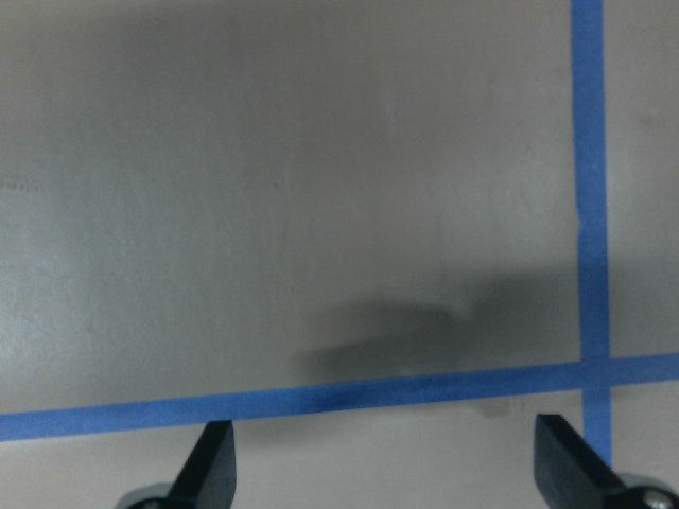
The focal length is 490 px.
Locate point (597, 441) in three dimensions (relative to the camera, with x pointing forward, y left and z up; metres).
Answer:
(0.174, -0.091, -0.066)

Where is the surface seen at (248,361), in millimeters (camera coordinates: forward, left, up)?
(169, 32, -36)

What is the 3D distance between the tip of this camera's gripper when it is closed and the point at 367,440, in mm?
16

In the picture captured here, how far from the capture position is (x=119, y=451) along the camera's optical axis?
173 mm

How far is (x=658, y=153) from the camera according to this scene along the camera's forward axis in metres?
0.16

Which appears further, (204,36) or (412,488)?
(412,488)

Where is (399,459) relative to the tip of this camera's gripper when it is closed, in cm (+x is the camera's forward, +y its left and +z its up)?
(1.4, -0.8, -1.5)

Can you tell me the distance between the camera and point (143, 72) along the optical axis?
0.510 feet

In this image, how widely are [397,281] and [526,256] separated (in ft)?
0.14

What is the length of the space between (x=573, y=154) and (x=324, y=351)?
0.10 m

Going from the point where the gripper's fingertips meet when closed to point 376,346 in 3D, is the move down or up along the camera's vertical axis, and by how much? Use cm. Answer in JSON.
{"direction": "up", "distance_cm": 2.7}

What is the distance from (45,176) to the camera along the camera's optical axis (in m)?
0.16

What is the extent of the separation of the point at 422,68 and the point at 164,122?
0.276ft

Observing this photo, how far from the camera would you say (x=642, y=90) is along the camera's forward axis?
158mm

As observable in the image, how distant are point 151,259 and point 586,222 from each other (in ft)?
0.48

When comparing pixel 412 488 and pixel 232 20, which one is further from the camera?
pixel 412 488

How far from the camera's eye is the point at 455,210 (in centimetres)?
16.3

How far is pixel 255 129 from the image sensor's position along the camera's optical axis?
0.16 m

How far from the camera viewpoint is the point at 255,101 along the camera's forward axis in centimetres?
15.7

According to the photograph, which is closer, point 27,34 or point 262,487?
point 27,34

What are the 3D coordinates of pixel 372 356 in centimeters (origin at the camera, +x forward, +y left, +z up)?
(16.9, -1.1, -3.5)

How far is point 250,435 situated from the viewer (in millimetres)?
173

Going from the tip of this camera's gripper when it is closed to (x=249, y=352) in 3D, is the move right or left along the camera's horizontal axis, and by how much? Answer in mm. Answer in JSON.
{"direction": "left", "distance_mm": 44}

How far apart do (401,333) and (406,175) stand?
53 millimetres

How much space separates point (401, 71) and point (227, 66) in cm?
5.5
